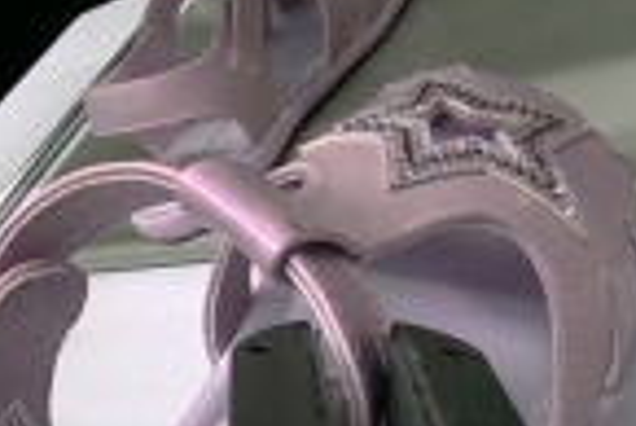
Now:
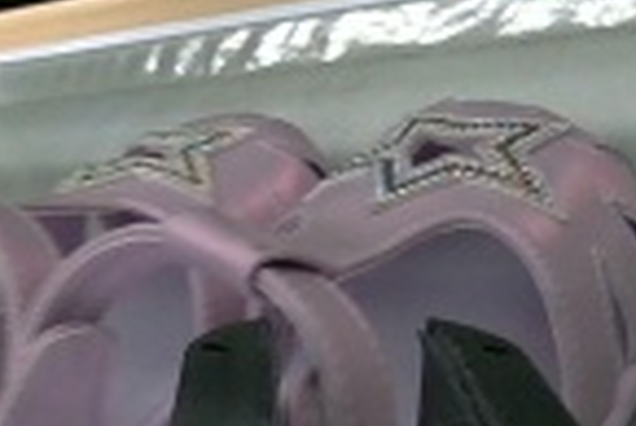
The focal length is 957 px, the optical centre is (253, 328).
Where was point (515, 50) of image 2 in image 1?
out of view
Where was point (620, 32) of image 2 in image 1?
out of view
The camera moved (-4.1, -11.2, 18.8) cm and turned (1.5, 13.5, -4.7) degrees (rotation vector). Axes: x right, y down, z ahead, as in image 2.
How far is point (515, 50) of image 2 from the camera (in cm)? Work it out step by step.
In image 1: out of view, so can't triangulate
Depth ≈ 26.3 cm
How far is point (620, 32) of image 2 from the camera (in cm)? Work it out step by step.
In image 1: out of view, so can't triangulate
Depth ≈ 24.9 cm
